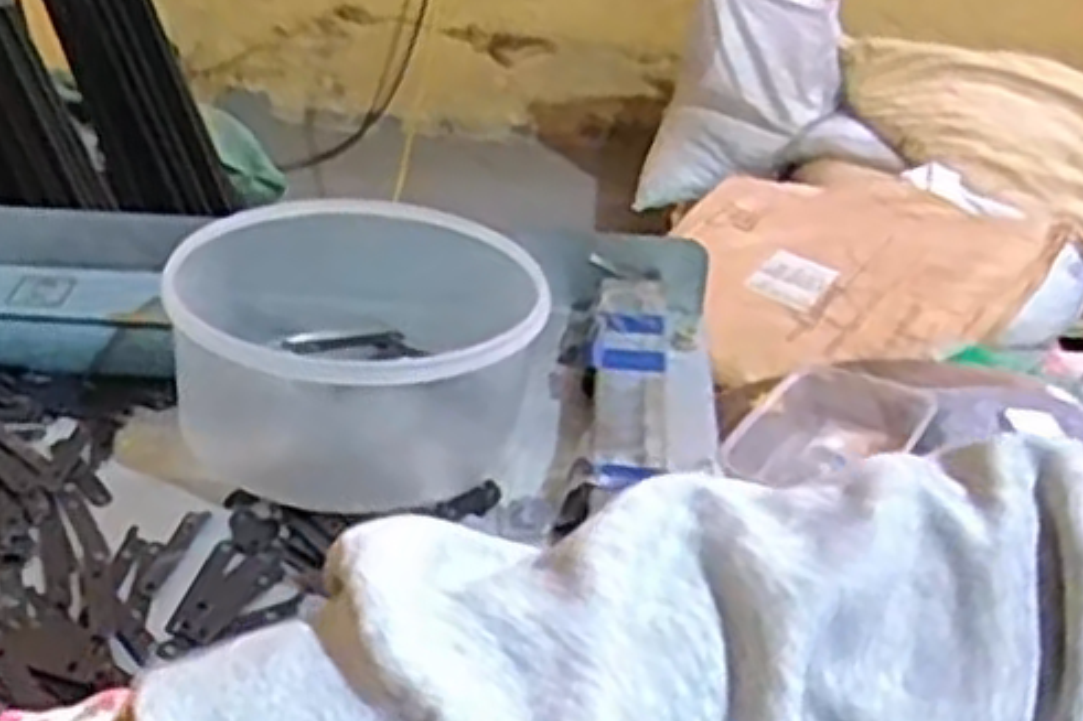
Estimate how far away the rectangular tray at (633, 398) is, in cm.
57.0
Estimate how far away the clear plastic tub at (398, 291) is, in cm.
55.6
